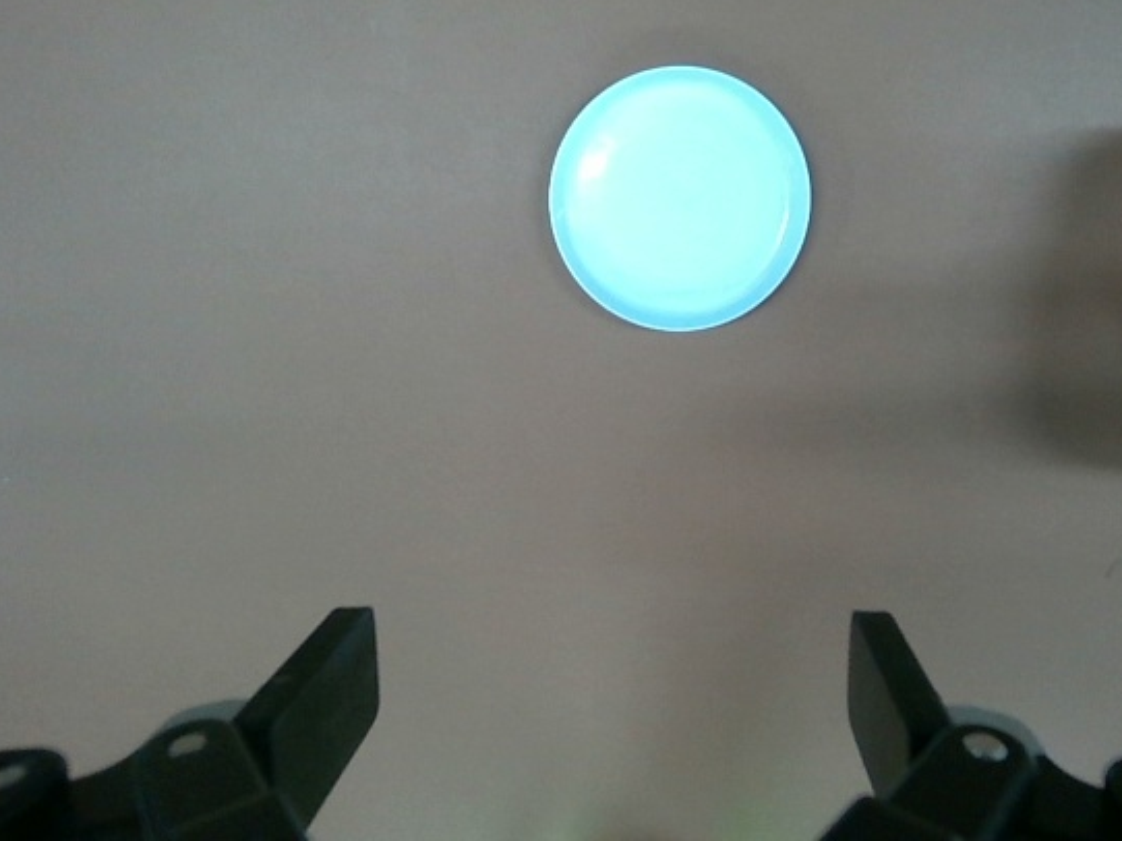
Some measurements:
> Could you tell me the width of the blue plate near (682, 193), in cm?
About 18.7cm.
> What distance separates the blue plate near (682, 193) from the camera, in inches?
About 22.9in.
